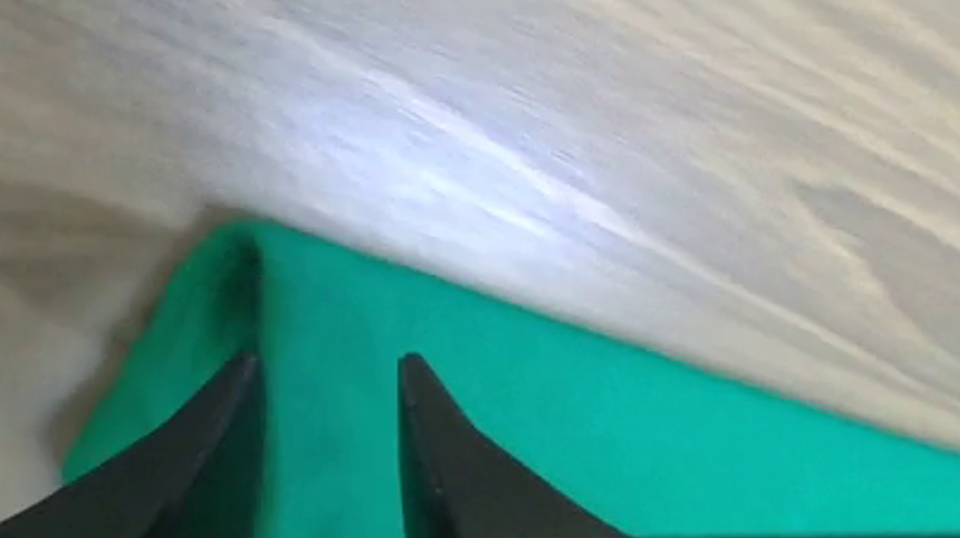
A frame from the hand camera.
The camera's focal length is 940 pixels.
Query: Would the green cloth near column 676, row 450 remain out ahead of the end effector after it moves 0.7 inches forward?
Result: Yes.
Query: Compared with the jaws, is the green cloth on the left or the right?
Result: Right.
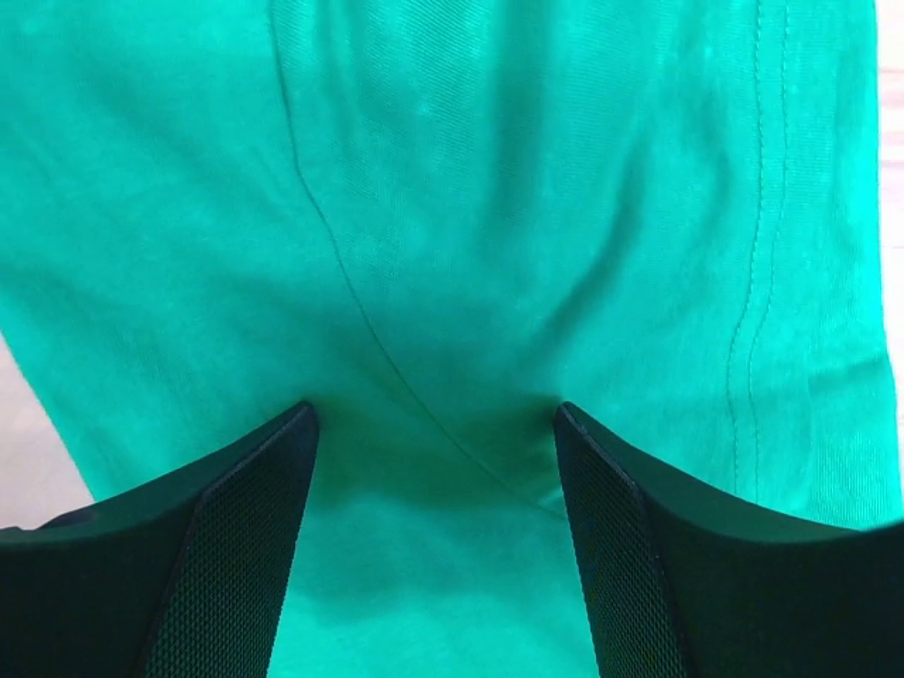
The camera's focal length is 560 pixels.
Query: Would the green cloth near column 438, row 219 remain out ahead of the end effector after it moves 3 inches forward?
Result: No.
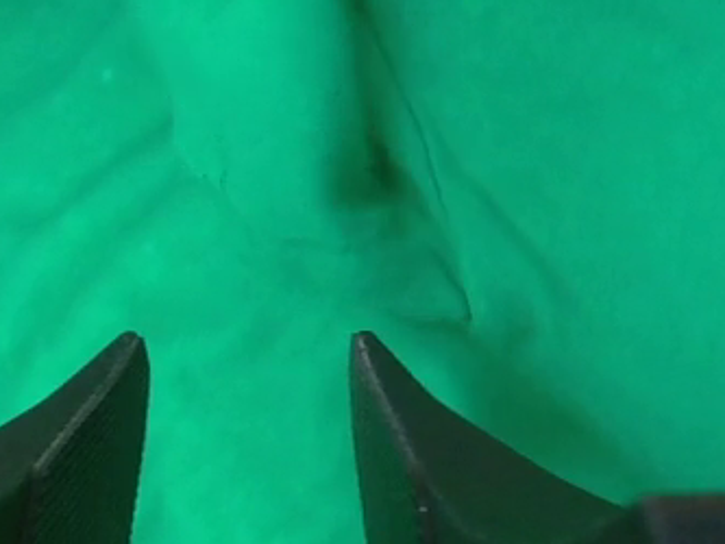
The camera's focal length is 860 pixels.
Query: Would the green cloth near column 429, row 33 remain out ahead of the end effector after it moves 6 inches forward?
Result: No.
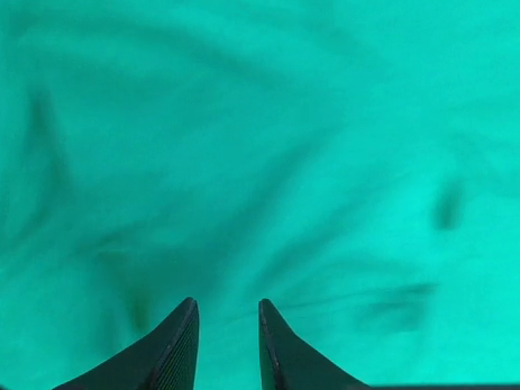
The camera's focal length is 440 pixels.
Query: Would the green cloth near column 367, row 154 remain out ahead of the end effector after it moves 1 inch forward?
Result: Yes.
